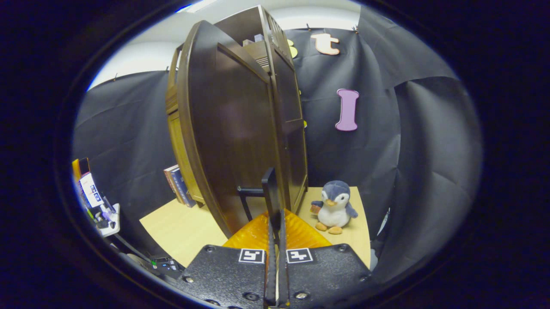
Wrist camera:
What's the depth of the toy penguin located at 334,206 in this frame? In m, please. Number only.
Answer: 0.408
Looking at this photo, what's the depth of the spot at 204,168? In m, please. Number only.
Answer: 0.116
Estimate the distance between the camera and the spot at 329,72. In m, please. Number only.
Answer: 0.683
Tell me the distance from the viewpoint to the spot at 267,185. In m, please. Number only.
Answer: 0.118
